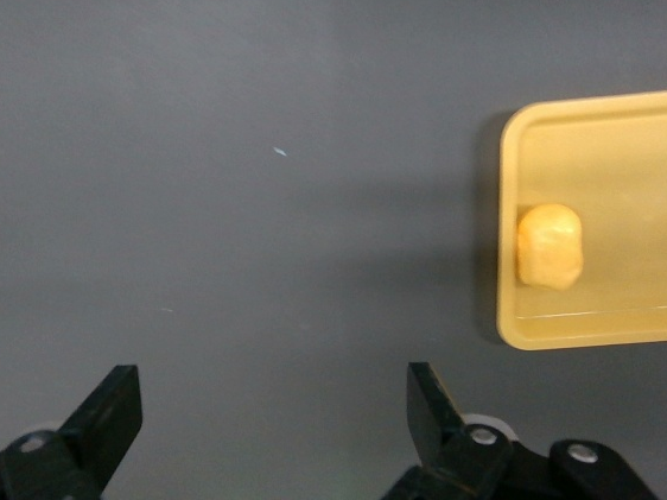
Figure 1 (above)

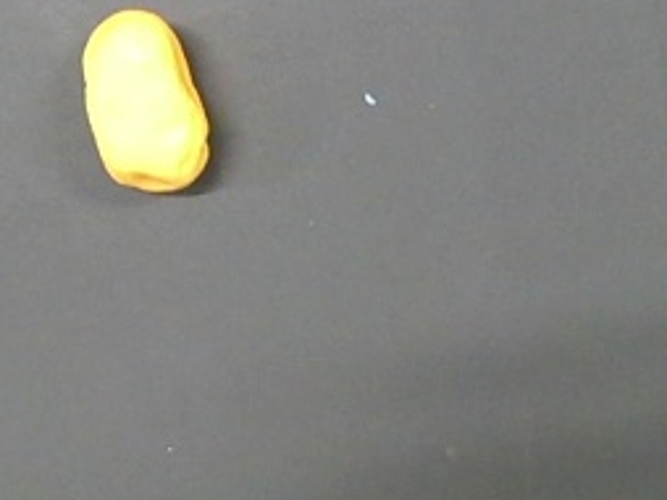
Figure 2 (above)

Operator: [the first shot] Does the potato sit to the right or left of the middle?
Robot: right
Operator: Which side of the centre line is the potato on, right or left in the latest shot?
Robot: left
